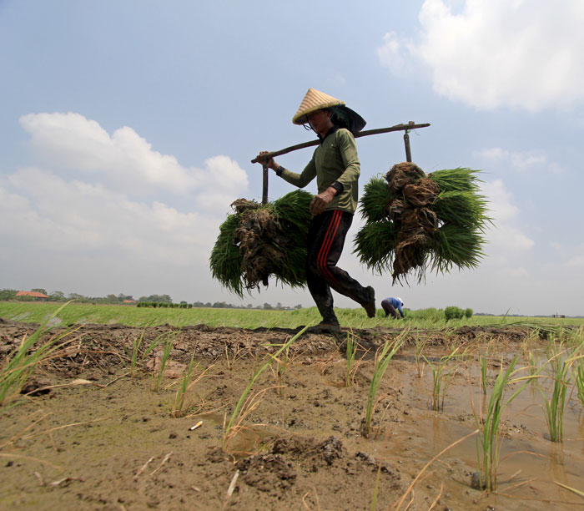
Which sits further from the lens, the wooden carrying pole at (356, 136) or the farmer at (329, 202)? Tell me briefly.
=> The wooden carrying pole, by depth.
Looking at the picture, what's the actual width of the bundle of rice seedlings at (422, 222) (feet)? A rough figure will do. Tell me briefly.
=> Maybe 3 ft.
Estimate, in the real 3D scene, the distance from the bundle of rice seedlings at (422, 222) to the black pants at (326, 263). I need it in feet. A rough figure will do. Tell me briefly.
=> Best guess: 2 ft.
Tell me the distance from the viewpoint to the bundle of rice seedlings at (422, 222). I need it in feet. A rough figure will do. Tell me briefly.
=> 8 ft.
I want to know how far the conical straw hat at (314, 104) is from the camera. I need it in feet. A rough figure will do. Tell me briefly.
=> I'd estimate 8 ft.
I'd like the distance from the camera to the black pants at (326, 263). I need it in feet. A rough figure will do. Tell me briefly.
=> Somewhere near 8 ft.
